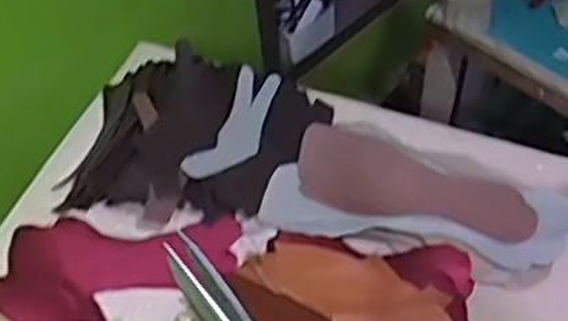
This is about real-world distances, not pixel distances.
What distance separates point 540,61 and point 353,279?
0.545 metres

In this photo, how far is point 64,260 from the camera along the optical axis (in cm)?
82.0

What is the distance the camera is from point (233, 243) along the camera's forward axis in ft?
2.679

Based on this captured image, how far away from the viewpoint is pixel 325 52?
163.1 cm

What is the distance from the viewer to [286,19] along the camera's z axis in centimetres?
153.6

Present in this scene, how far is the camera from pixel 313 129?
0.837 metres

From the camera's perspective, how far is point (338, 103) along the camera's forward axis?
0.893 m

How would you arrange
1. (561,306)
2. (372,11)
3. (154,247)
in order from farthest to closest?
(372,11)
(154,247)
(561,306)

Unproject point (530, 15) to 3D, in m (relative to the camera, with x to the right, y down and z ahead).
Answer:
(0.378, -0.224, 1.146)

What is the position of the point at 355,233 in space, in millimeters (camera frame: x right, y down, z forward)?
(73, 75, 790)

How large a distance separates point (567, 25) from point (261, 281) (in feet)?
2.202

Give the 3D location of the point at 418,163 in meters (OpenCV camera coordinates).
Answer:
(0.142, 0.003, 0.803)

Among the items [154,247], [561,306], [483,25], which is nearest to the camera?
[561,306]

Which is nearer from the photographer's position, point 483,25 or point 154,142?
point 154,142

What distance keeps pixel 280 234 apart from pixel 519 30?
0.557 meters

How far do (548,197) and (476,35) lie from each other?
43.3cm

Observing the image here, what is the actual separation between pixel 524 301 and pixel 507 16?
0.539 metres

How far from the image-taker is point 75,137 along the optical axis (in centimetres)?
90.7

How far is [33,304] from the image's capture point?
2.525 feet

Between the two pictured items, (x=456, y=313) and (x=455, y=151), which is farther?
(x=455, y=151)

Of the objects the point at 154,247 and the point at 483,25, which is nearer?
the point at 154,247

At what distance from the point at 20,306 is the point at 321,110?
361 mm

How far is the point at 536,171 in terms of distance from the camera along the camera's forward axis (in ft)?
2.740
